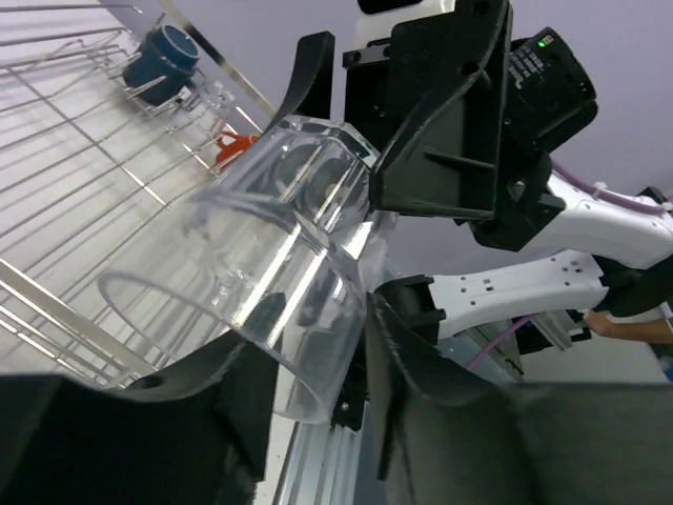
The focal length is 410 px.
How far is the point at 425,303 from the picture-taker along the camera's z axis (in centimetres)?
48.3

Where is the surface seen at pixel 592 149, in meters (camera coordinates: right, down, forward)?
(0.400, -0.170, 0.650)

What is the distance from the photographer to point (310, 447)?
0.444 metres

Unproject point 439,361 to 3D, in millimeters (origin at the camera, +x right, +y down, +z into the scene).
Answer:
(19, 21, 83)

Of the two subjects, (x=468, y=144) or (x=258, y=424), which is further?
(x=468, y=144)

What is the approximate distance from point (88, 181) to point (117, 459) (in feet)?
1.458

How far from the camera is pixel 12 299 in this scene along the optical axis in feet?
1.018

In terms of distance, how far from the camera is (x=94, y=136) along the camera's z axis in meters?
0.446

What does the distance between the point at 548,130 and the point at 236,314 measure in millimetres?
240

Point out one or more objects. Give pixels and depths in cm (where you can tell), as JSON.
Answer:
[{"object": "orange cup", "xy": [237, 147]}, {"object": "navy cup", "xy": [163, 58], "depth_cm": 46.7}]

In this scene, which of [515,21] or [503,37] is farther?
[515,21]

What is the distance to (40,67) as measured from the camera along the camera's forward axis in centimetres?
44.2

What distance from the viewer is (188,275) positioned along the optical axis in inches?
4.12

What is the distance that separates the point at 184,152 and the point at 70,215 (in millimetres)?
196

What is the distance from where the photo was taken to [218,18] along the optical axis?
622 millimetres

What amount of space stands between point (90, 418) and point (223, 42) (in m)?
0.714

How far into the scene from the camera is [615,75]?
1.933 feet

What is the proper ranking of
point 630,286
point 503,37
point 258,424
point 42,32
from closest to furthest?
1. point 258,424
2. point 503,37
3. point 630,286
4. point 42,32
